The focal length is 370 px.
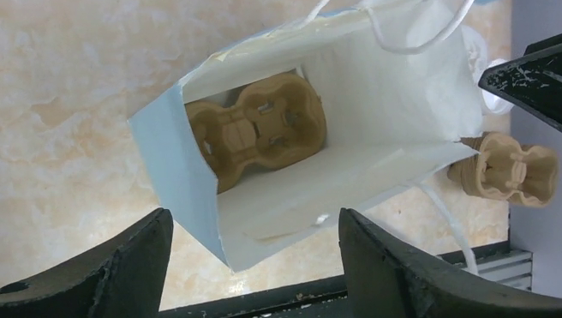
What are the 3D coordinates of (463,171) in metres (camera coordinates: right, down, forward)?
(0.295, 0.020, 0.621)

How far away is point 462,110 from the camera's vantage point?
296 millimetres

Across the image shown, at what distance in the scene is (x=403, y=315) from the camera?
0.087m

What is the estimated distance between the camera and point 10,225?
0.366 meters

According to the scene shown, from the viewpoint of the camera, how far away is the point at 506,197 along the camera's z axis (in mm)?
640

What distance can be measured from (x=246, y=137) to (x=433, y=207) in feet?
1.295

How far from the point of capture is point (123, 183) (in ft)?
1.374

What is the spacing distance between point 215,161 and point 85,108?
158 mm

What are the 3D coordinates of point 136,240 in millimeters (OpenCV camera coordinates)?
(-42, 24, 104)

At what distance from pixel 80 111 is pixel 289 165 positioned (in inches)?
9.73

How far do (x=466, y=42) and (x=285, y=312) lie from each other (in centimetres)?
44.2

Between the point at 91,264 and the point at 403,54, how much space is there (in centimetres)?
27.6

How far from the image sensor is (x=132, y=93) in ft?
1.384

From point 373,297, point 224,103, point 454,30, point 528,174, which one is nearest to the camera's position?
point 373,297

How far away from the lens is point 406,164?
294 millimetres

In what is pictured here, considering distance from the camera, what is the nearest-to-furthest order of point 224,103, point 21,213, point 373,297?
1. point 373,297
2. point 21,213
3. point 224,103

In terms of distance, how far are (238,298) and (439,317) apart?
0.459 meters

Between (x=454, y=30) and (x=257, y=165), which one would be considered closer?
(x=454, y=30)

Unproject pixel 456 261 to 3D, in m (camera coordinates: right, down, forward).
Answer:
(0.318, 0.188, 0.690)

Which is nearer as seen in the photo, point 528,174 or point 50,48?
point 50,48

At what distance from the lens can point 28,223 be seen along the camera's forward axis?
374mm

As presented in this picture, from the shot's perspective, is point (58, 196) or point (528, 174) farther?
point (528, 174)

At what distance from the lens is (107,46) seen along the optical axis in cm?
40.8
